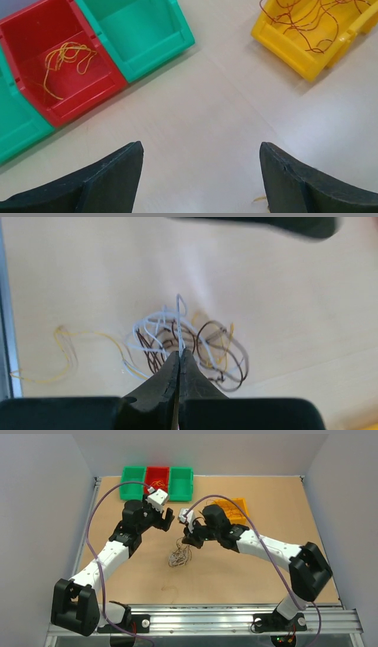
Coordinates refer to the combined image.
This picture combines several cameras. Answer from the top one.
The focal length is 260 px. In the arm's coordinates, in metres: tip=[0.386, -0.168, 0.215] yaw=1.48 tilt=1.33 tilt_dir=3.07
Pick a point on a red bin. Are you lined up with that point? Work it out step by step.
Red bin: at (32, 23)
Spot straight below the gripper: (224, 196)
Gap right in the image ~ -0.287 m
Gap up in the image ~ 0.257 m
Image right, in the arm's axes = (cos(yaw), sin(yaw)) = (cos(1.48), sin(1.48)) = (0.091, 0.996)
Image up, in the arm's axes = (-sin(yaw), cos(yaw)) = (-0.996, 0.091)
Move = gap right * image right + gap up * image up = -0.287 * (0.091, 0.996) + 0.257 * (-0.996, 0.091) = (-0.282, -0.262) m
New position = tip + move = (0.386, -0.168) + (-0.282, -0.262) = (0.104, -0.430) m
Length of the move = sqrt((-0.282)**2 + (-0.262)**2) = 0.385 m
Lined up (within 0.02 m)? 0.385 >= 0.02, so no
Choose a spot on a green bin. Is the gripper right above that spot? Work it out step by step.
Green bin: at (156, 30)
Spot straight below the gripper: (224, 196)
Gap right in the image ~ -0.107 m
Gap up in the image ~ 0.278 m
Image right, in the arm's axes = (cos(yaw), sin(yaw)) = (cos(1.48), sin(1.48)) = (0.091, 0.996)
Image up, in the arm's axes = (-sin(yaw), cos(yaw)) = (-0.996, 0.091)
Move = gap right * image right + gap up * image up = -0.107 * (0.091, 0.996) + 0.278 * (-0.996, 0.091) = (-0.287, -0.081) m
New position = tip + move = (0.386, -0.168) + (-0.287, -0.081) = (0.099, -0.249) m
Length of the move = sqrt((-0.287)**2 + (-0.081)**2) = 0.298 m
Lined up (within 0.02 m)? 0.298 >= 0.02, so no
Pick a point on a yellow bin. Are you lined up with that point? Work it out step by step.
Yellow bin: at (287, 56)
Spot straight below the gripper: (224, 196)
Gap right in the image ~ 0.099 m
Gap up in the image ~ 0.185 m
Image right, in the arm's axes = (cos(yaw), sin(yaw)) = (cos(1.48), sin(1.48)) = (0.091, 0.996)
Image up, in the arm's axes = (-sin(yaw), cos(yaw)) = (-0.996, 0.091)
Move = gap right * image right + gap up * image up = 0.099 * (0.091, 0.996) + 0.185 * (-0.996, 0.091) = (-0.175, 0.115) m
New position = tip + move = (0.386, -0.168) + (-0.175, 0.115) = (0.211, -0.053) m
Length of the move = sqrt((-0.175)**2 + 0.115**2) = 0.209 m
Lined up (within 0.02 m)? 0.209 >= 0.02, so no
